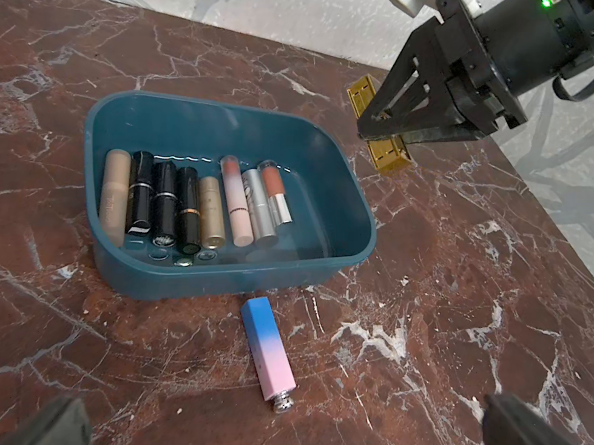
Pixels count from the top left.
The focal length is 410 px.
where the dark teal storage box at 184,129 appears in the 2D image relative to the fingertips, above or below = above
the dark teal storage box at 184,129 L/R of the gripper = left
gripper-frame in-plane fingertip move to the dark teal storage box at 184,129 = 9.1 cm left; 4.1 cm down
